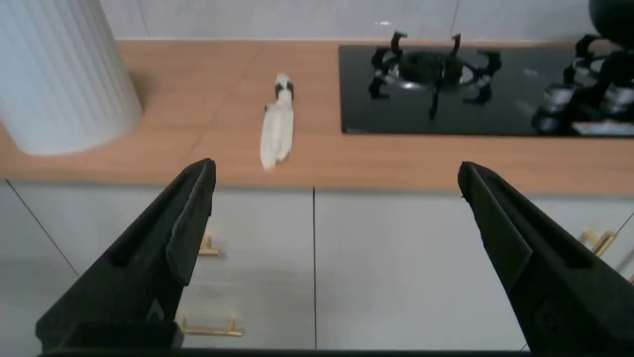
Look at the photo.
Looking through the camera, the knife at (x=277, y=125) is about 0.429 m away.
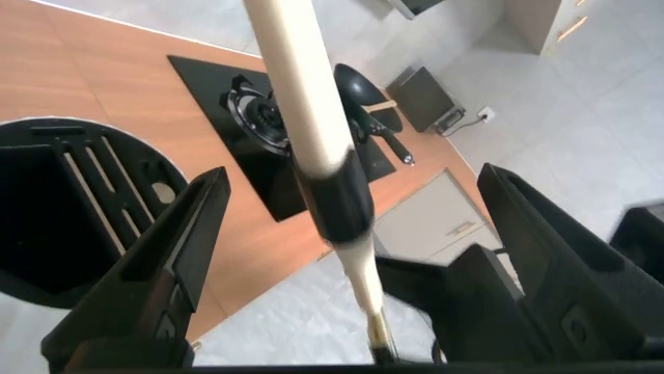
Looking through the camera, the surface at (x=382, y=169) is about 1.089 m away.
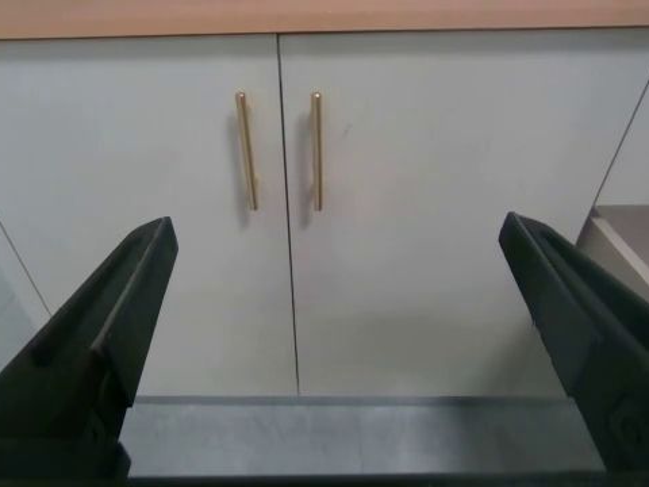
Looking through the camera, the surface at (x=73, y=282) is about 0.646 m away.
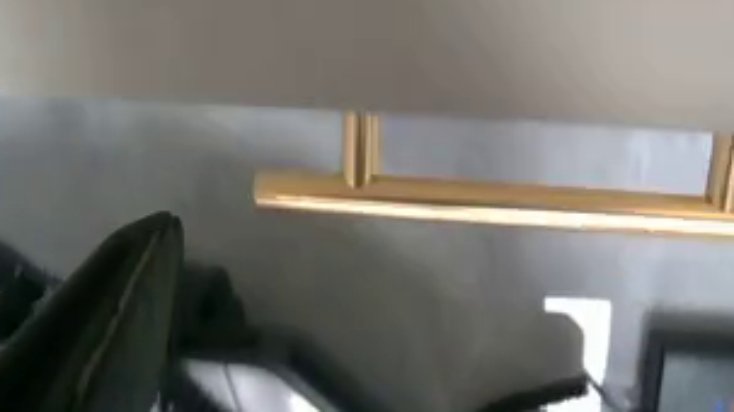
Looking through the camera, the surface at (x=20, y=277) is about 0.504 m away.
